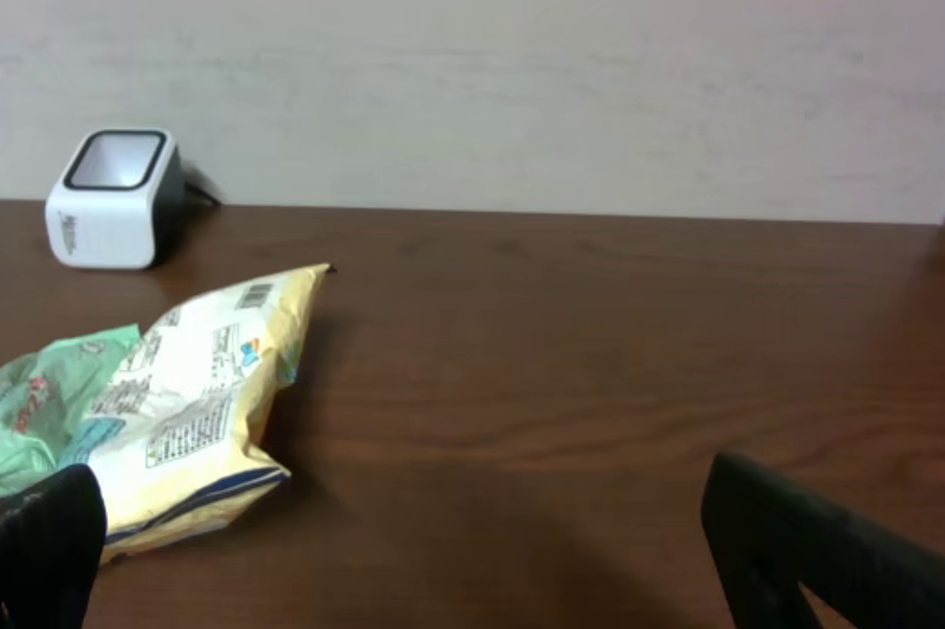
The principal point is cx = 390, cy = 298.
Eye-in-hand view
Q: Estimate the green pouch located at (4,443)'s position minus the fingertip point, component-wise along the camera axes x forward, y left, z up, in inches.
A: 7.1, 7.1, -1.3
